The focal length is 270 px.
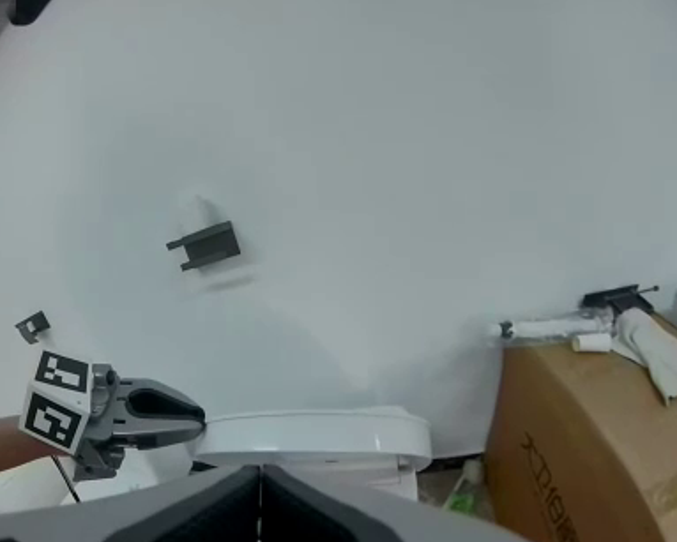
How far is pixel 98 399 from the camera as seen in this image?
0.560ft

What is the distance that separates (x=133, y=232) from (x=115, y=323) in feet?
1.320

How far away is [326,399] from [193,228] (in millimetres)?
695

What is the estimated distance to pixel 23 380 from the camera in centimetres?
86.8

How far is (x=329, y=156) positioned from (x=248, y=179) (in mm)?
215

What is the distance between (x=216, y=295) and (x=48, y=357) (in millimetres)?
627

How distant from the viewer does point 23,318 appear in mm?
793

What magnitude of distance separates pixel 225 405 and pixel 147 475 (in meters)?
0.397

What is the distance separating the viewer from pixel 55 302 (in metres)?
0.771

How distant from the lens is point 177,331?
797 mm

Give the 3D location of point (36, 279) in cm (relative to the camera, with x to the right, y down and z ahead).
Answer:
(-133.9, -5.7, 74.4)

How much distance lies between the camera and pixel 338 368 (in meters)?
0.820

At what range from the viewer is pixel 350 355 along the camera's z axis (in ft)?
2.653

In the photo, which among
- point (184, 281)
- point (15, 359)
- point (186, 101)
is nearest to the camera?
point (186, 101)

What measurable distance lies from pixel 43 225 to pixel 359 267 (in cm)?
122.4

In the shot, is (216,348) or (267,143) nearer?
(267,143)

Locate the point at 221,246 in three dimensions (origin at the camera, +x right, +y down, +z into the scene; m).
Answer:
(-0.309, -0.077, 0.688)

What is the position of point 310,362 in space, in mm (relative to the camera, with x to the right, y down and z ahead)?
(-82, 290, 817)

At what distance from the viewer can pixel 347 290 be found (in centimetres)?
76.0

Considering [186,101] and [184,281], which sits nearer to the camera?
[186,101]

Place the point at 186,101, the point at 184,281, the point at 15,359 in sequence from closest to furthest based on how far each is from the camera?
the point at 186,101 → the point at 184,281 → the point at 15,359

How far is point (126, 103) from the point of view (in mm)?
615

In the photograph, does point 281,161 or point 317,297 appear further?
point 317,297
